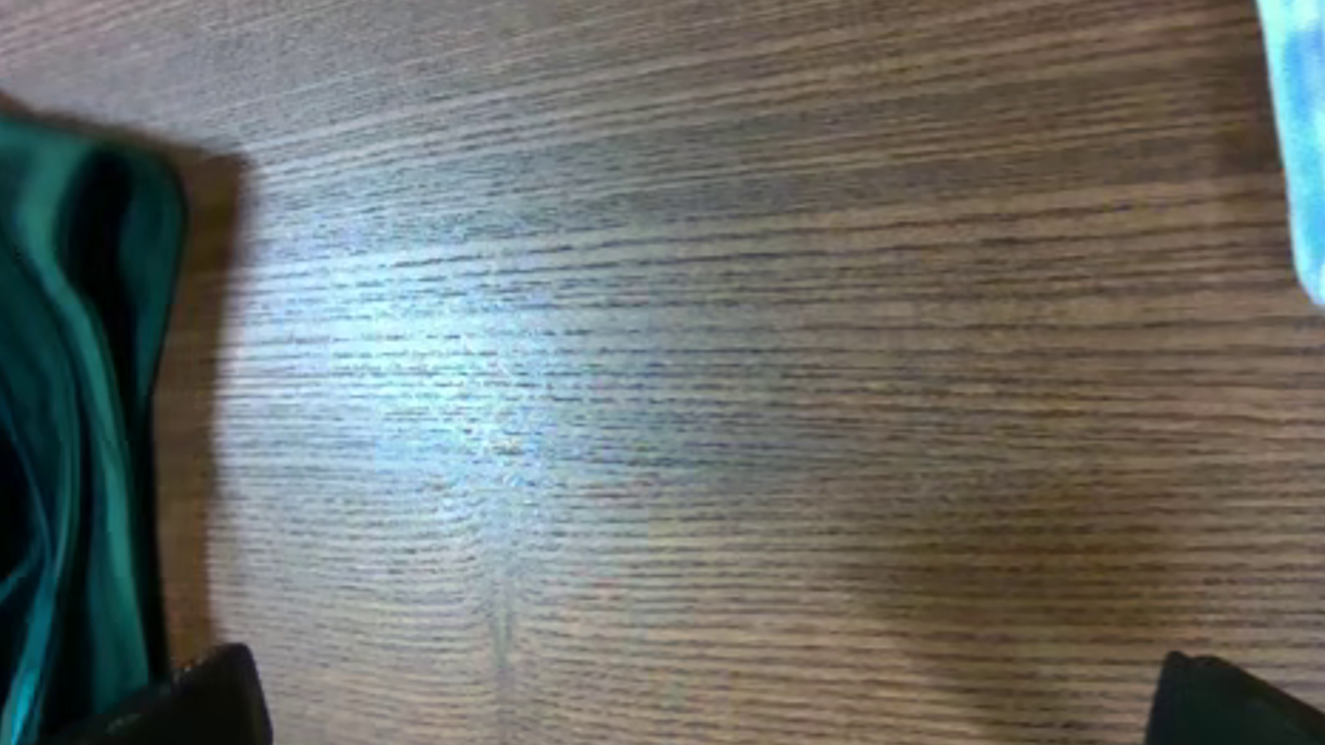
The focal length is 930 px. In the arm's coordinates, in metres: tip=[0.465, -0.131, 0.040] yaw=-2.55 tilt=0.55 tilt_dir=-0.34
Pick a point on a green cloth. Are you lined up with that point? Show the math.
Green cloth: pixel (4, 217)
Where the gripper would land: (843, 587)
Error right in the picture ≈ -0.161 m
Error up in the picture ≈ 0.061 m
Picture right, in the arm's axes = (cos(yaw), sin(yaw)) = (cos(-2.55), sin(-2.55)) = (-0.830, -0.558)
Picture up, in the arm's axes = (-sin(yaw), cos(yaw)) = (0.558, -0.830)
Move = error right × picture right + error up × picture up = -0.161 × (-0.830, -0.558) + 0.061 × (0.558, -0.830) = (0.168, 0.039) m
Target = tip + move = (0.465, -0.131) + (0.168, 0.039) = (0.633, -0.092) m
Length of the move = √(0.168² + 0.039²) = 0.172 m
Lined up (within 0.02 m)? 0.172 ≥ 0.02, so no
